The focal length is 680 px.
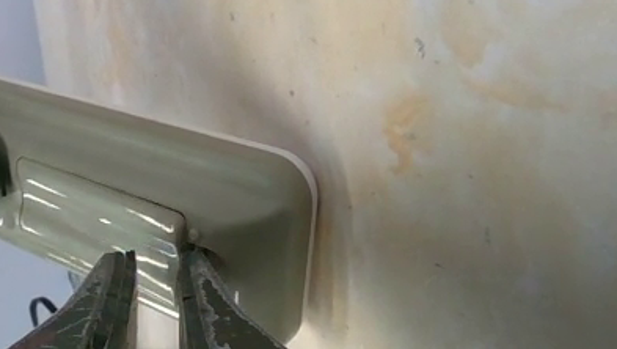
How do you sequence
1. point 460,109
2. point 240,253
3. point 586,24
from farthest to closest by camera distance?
1. point 240,253
2. point 460,109
3. point 586,24

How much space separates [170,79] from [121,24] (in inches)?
2.79

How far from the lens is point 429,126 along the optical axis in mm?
113

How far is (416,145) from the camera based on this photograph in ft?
0.38

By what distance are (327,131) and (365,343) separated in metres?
0.04

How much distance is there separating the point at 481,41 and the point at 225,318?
53mm

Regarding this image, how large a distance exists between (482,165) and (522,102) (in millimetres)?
12

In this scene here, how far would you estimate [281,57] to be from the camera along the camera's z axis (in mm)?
156

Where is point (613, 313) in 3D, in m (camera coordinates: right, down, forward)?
(0.035, 0.016, 0.089)

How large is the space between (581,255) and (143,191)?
0.303 feet

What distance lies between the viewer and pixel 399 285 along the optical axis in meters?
0.13

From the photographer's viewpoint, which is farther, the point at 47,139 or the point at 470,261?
the point at 47,139

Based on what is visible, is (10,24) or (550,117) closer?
(550,117)

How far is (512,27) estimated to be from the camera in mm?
94

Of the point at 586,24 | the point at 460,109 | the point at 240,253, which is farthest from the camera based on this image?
the point at 240,253

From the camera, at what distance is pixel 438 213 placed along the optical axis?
0.12 metres

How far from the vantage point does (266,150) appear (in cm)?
14.9

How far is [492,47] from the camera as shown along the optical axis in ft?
0.32

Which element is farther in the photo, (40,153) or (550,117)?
(40,153)

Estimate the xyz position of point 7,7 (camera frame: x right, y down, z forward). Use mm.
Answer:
(-308, -172, 651)

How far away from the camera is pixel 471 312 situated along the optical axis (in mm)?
112

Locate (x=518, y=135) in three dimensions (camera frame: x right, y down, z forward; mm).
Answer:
(27, -5, 96)

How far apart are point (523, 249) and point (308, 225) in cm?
5.5
